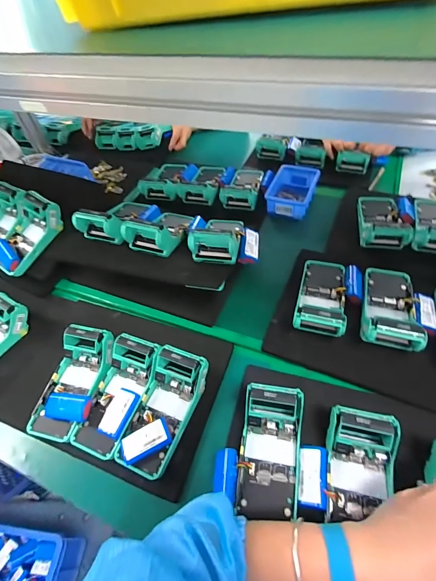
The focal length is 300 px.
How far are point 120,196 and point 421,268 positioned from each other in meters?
0.756

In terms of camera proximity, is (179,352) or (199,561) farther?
(179,352)

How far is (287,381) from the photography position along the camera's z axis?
0.481 meters

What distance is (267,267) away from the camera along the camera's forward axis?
631 mm

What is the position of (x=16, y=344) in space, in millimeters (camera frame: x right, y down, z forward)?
(-380, 101, 574)

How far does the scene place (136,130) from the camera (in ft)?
3.225

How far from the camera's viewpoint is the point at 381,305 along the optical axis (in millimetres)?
521

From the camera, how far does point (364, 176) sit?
823 mm

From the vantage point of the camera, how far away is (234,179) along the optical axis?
2.656 feet

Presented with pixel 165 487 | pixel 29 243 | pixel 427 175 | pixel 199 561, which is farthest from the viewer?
pixel 427 175

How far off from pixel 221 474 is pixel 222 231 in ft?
1.131

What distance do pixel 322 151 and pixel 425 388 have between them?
634 millimetres

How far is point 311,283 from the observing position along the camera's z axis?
0.567 meters

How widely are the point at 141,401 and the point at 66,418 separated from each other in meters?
0.114

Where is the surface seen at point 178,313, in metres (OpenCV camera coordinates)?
(-0.076, 0.044, 0.588)

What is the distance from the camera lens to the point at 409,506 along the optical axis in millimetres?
293

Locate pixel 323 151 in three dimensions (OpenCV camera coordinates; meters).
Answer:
(0.283, -0.372, 0.813)

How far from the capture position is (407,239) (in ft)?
1.868

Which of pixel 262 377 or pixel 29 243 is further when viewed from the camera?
pixel 29 243

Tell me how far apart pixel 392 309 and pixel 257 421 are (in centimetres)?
30.2

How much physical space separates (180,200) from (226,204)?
0.437ft

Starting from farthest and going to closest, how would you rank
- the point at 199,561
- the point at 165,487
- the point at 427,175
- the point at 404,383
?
1. the point at 427,175
2. the point at 404,383
3. the point at 165,487
4. the point at 199,561

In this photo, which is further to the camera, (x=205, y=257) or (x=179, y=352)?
(x=205, y=257)
